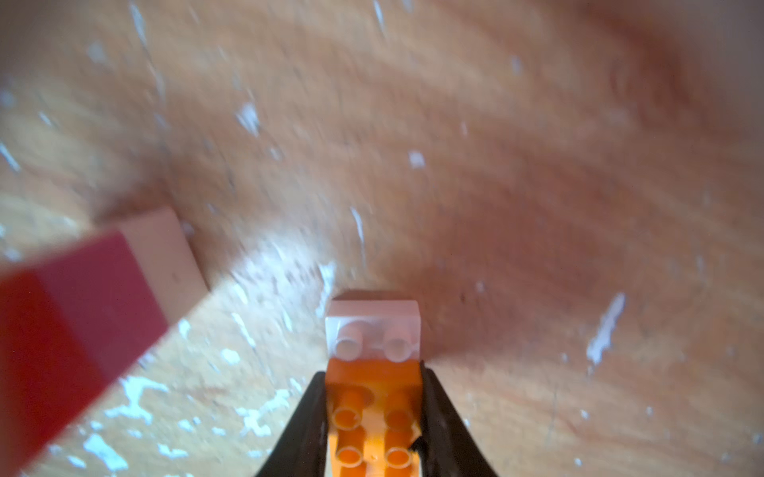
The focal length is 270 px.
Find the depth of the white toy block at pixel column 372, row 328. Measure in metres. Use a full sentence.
The white toy block at pixel column 372, row 328 lies at roughly 0.088 m from the camera.

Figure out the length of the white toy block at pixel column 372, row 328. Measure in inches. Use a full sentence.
The object referred to as the white toy block at pixel column 372, row 328 is roughly 1.3 in long.

